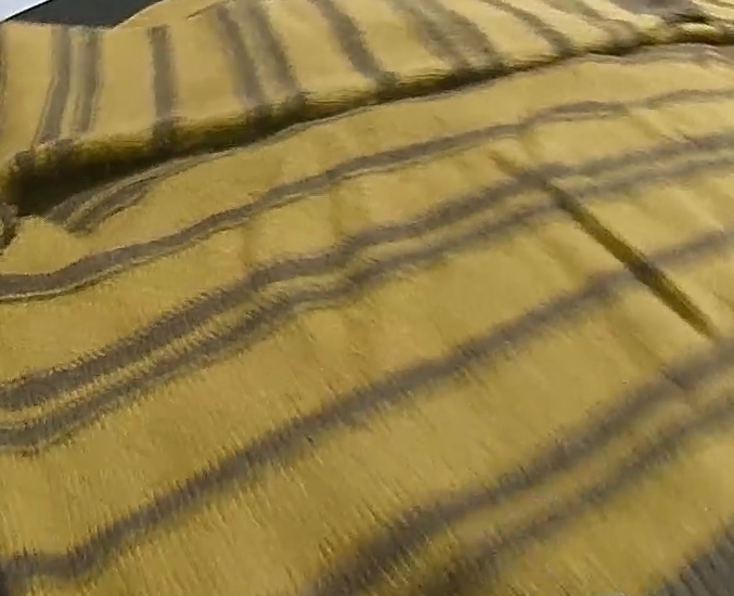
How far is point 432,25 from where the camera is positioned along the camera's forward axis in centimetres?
35.6

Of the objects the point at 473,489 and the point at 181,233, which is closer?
the point at 473,489

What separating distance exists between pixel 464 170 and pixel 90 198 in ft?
0.494

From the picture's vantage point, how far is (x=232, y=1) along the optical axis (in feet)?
1.323

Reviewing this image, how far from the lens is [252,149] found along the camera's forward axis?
0.279m

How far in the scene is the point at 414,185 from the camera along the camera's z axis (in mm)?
255

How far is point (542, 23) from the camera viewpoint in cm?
36.5

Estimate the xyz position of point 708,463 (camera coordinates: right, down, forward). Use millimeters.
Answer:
(90, 39, 156)

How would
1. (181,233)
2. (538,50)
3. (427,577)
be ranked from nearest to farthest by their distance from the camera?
(427,577), (181,233), (538,50)

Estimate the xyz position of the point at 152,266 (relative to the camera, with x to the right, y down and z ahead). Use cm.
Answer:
(-7.5, -1.3, 22.9)

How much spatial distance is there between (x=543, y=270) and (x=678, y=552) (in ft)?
0.343

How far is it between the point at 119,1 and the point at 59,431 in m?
0.483

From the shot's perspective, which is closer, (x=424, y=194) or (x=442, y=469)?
(x=442, y=469)

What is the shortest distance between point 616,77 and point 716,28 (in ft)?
0.470

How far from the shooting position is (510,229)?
9.19 inches

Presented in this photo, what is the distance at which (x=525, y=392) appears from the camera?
17.8cm

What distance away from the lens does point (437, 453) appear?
16.4 cm

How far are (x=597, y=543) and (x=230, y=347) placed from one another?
4.62 inches

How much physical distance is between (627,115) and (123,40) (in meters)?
0.281

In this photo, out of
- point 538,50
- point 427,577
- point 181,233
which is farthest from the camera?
point 538,50

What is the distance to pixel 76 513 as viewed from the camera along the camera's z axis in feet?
0.507

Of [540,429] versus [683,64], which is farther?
[683,64]

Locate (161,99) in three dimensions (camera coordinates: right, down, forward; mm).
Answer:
(-95, -98, 302)
